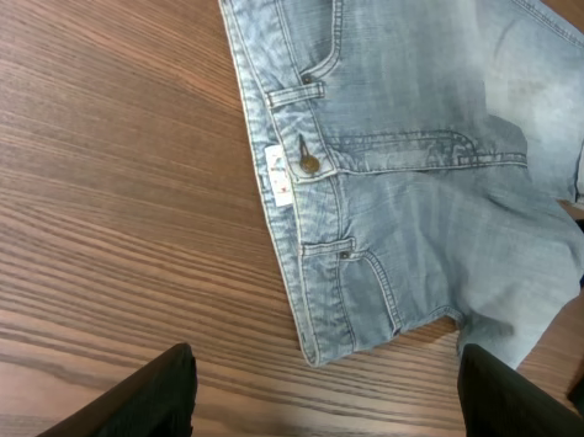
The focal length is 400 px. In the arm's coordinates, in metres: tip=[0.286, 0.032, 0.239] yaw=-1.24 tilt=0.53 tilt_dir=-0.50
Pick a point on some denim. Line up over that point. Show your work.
Denim: pixel (435, 94)
Going straight down, the gripper lands at: (206, 231)
Offset right in the picture ≈ 0.206 m
Offset up in the picture ≈ 0.125 m
Picture right, in the arm's axes = (cos(yaw), sin(yaw)) = (cos(-1.24), sin(-1.24)) = (0.325, -0.946)
Picture up, in the arm's axes = (-sin(yaw), cos(yaw)) = (0.946, 0.325)
Move = offset right * picture right + offset up * picture up = 0.206 * (0.325, -0.946) + 0.125 * (0.946, 0.325) = (0.185, -0.154) m
New position = tip + move = (0.286, 0.032) + (0.185, -0.154) = (0.471, -0.122) m
Distance to move = sqrt(0.185^2 + (-0.154)^2) = 0.241 m
Lined up already (within 0.02 m)? 0.241 >= 0.02, so no
